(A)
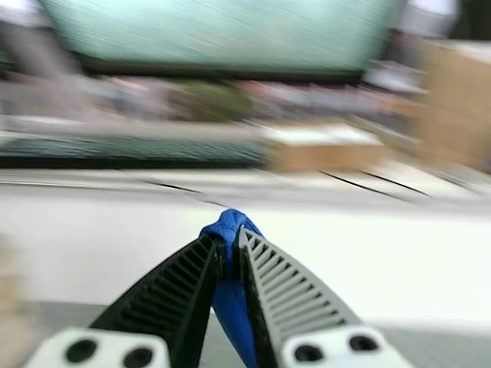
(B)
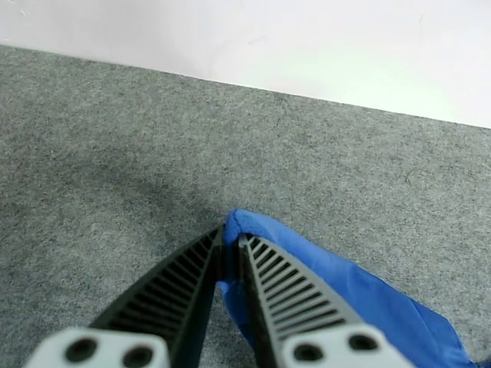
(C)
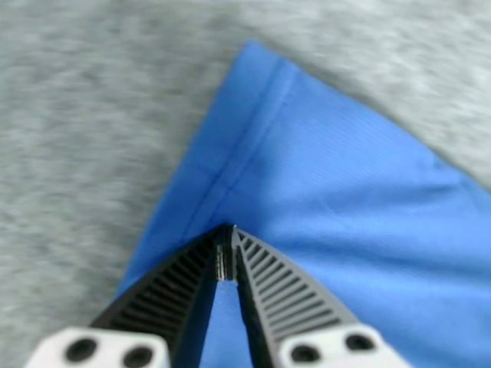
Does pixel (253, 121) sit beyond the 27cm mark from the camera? no
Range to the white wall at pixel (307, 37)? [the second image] ~36.6cm
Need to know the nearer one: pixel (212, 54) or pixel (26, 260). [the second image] pixel (26, 260)
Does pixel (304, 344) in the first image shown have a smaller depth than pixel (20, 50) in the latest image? yes
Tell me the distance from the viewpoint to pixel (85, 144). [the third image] ~12.2cm
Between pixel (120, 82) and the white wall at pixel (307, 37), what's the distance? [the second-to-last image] ~21.4cm
